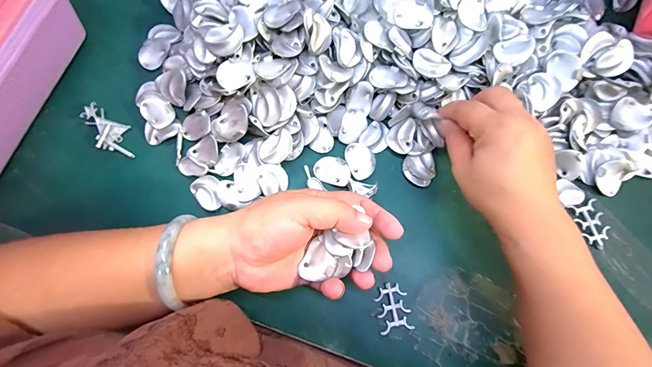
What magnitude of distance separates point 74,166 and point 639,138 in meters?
0.535

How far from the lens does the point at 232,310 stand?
241 mm

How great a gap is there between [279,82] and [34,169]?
243mm

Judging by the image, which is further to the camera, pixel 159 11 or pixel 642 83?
pixel 159 11

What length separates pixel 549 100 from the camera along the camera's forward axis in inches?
11.94

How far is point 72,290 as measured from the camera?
0.721 ft

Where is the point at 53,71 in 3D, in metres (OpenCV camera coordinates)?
(-0.254, -0.105, 0.313)

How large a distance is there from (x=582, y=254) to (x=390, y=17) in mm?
248

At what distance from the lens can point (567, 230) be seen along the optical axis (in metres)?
0.227

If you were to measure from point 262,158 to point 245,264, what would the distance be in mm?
111

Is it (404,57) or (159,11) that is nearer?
(404,57)

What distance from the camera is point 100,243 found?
23.7 centimetres

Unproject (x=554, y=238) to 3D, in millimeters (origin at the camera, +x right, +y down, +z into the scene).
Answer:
(152, 36, 223)

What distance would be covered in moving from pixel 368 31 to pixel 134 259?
0.267 m

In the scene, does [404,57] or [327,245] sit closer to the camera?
[327,245]

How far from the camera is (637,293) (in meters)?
0.296

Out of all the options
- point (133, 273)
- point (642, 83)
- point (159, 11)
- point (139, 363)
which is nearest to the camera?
point (139, 363)

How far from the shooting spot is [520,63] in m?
0.310

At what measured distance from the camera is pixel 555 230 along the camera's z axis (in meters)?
0.225

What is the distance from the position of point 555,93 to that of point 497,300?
7.56 inches

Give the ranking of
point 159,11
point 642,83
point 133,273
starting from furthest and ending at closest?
point 159,11 → point 642,83 → point 133,273

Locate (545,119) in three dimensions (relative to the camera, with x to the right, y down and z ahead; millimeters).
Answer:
(204, -59, 311)

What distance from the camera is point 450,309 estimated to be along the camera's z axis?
0.293 m
